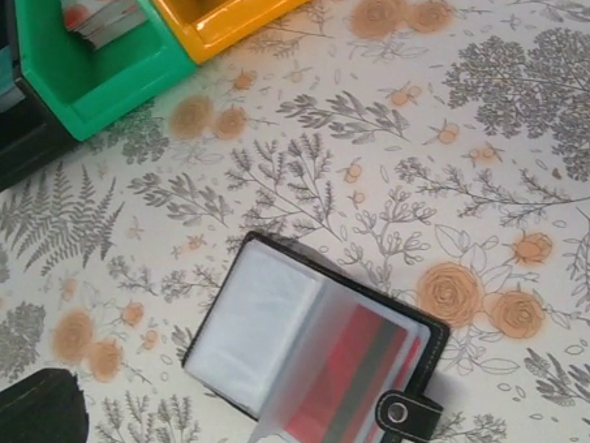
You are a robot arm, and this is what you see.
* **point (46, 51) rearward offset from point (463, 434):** 17.3 cm
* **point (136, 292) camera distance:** 43.3 cm
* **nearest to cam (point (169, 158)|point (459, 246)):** Point (459, 246)
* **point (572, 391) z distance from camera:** 28.4 cm
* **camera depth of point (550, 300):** 30.2 cm
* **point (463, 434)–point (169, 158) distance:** 30.1 cm
